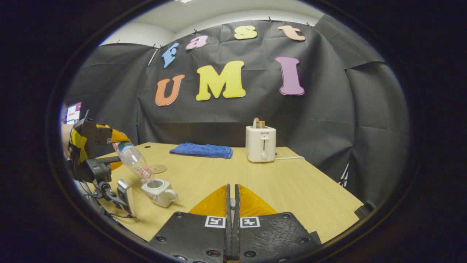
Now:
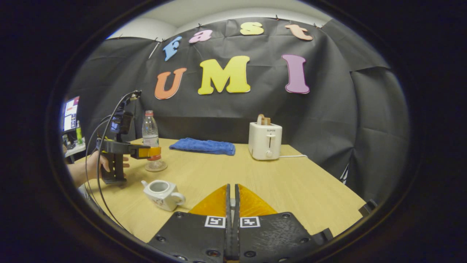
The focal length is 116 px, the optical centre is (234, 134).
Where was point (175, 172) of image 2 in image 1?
[174, 175]
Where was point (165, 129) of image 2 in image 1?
[166, 135]
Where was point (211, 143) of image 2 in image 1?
[209, 147]
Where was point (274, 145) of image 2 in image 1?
[268, 148]
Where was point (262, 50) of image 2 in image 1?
[256, 53]
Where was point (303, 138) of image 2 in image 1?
[300, 140]
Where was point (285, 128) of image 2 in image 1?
[281, 130]
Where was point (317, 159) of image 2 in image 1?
[315, 160]
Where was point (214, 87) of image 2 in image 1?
[211, 92]
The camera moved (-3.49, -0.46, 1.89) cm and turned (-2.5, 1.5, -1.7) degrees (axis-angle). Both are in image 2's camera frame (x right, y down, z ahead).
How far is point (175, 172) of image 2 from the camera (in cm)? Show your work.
Same point in image 1: (174, 175)
Lens distortion: too large to triangulate
Depth ≈ 34.3 cm
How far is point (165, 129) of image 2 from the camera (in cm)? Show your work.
Same point in image 1: (166, 135)
Lens distortion: too large to triangulate
Depth ≈ 81.2 cm
